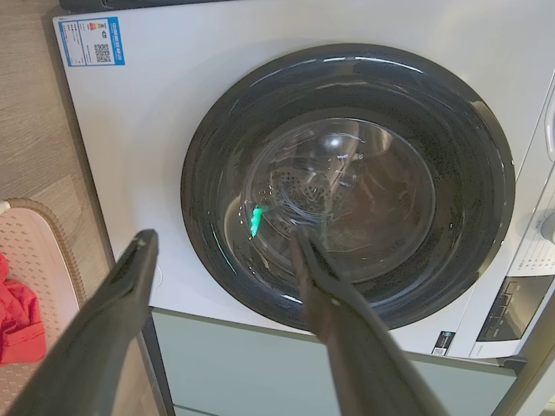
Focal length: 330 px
Depth to the surface at (74, 228), please. Use a full sentence. From the viewpoint of this photo, the surface at (74, 228) is 60.4 cm away.
How far away from the viewer does the surface at (405, 303) sit? Use a full sentence. The distance between the camera and the surface at (405, 303) comes out to 59.0 cm.
What's the straight distance from the surface at (312, 181) over to the surface at (194, 128)? Use a full sentence. The distance of the surface at (312, 181) from the surface at (194, 128) is about 20.8 cm.
